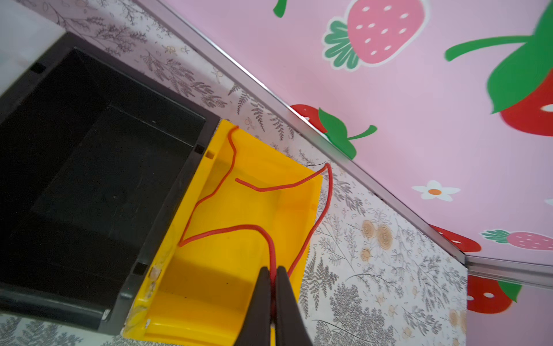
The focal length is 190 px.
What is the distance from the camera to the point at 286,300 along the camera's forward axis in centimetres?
7.0

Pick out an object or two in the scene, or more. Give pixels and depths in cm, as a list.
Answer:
- yellow bin (209,299): 20.7 cm

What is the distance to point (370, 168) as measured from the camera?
1.201ft

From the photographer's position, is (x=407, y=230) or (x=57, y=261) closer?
(x=57, y=261)

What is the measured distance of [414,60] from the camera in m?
0.204

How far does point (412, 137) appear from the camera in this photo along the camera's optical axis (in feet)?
0.908

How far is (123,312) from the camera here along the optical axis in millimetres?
131

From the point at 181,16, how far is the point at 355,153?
34.7cm

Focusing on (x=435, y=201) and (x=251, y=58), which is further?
(x=435, y=201)

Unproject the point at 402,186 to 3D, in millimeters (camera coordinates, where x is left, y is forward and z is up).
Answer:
(-245, 367, -32)

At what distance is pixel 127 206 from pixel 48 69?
0.118m

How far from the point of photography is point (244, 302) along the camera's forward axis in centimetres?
22.0

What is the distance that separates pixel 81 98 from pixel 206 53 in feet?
0.565

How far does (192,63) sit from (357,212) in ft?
1.068

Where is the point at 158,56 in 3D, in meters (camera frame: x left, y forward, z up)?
(0.143, 0.242, 0.130)

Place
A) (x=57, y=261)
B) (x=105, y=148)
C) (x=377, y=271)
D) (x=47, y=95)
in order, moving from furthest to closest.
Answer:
(x=377, y=271)
(x=105, y=148)
(x=57, y=261)
(x=47, y=95)

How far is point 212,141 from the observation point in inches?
6.58

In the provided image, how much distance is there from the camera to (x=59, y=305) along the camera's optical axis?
0.440 feet
